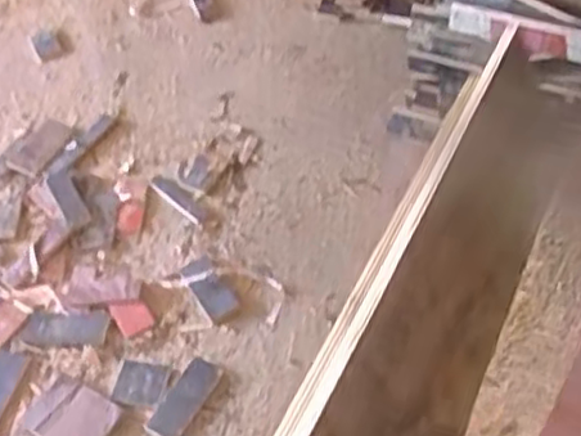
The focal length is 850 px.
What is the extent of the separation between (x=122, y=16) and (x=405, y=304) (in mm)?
1737

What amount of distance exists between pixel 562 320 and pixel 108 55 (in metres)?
1.548

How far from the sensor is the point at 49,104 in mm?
2020

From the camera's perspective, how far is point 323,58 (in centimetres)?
202.4

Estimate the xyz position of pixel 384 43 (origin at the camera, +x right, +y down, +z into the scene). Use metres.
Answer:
(0.216, -0.398, 1.954)

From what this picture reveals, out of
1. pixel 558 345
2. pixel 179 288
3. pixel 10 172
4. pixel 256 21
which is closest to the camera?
pixel 558 345

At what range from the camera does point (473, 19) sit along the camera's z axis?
1.793 m

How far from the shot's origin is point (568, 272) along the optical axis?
82.0cm

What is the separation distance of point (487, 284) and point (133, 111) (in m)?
1.434

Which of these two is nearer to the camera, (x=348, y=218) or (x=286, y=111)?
(x=348, y=218)

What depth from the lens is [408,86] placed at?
5.970ft

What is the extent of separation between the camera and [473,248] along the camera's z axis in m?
0.670

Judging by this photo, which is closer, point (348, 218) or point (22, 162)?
point (348, 218)

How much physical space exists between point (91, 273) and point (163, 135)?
39.5 centimetres

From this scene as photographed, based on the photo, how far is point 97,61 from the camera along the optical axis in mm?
2086

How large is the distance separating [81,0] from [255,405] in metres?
1.247

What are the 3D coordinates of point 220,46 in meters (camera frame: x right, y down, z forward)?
(-0.165, -0.403, 2.027)

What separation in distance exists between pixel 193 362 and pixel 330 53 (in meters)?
0.860

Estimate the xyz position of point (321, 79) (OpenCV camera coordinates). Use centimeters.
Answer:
(7.4, -32.6, 201.3)

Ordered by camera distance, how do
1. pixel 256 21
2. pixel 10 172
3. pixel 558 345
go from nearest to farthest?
pixel 558 345
pixel 10 172
pixel 256 21

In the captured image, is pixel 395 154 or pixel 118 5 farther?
pixel 118 5

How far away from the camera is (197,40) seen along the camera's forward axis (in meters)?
2.064

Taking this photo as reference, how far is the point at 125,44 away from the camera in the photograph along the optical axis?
212.6cm
